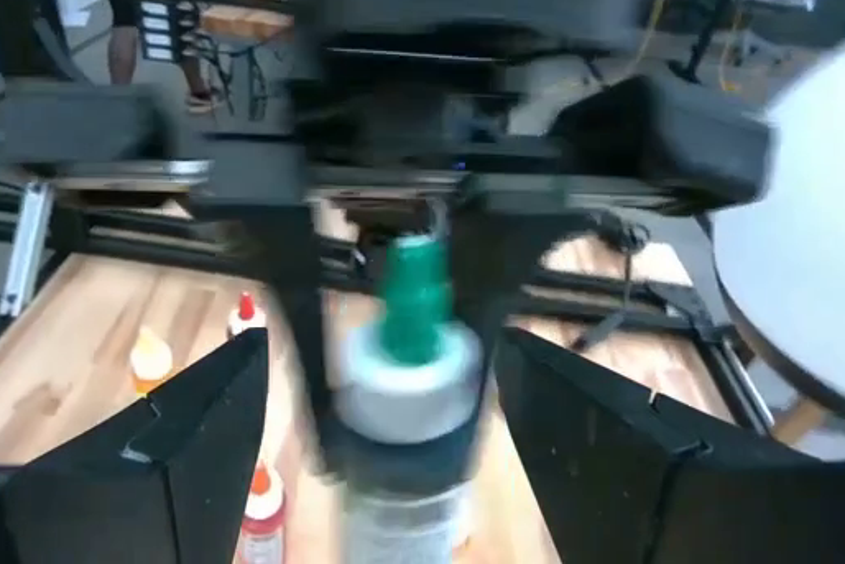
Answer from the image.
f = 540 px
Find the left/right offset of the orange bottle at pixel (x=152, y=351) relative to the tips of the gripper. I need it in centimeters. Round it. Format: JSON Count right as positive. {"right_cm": -16}
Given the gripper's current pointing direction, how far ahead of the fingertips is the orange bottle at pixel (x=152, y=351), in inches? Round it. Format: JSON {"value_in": 10}
